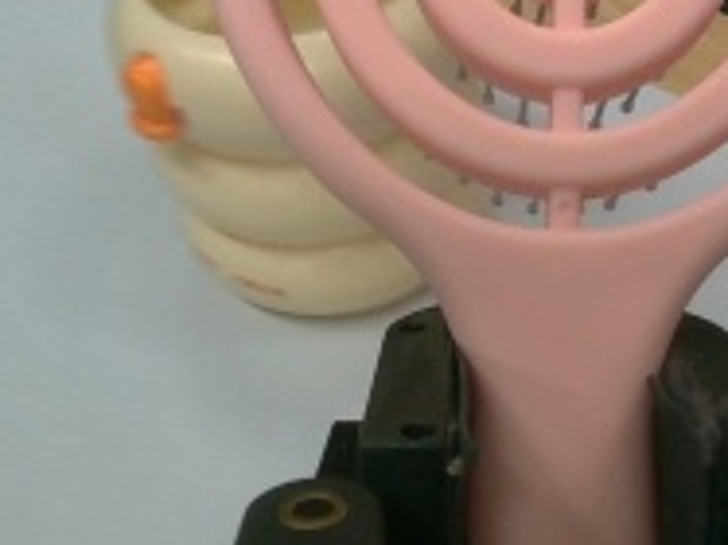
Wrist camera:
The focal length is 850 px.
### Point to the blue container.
I don't see the blue container anywhere in the frame.

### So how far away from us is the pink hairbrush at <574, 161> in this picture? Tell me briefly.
It's roughly 6.6cm from the lens.

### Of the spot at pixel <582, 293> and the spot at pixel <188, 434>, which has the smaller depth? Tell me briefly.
Looks like the spot at pixel <582, 293>.

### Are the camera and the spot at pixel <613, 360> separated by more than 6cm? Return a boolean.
True

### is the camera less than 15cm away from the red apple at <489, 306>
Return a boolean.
This image doesn't seem to have a red apple in it.

